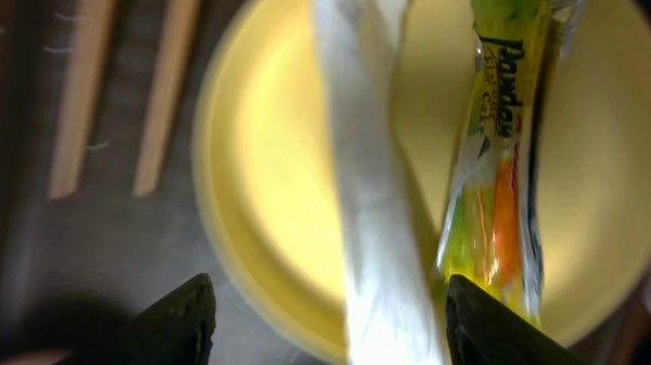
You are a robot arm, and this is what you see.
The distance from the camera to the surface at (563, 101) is 14.3 cm.
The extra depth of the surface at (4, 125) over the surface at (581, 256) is 3.0 cm.
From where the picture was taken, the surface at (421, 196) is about 15.8 cm away.
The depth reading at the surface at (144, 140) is 17.0 cm.
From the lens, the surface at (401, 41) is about 15.1 cm away.
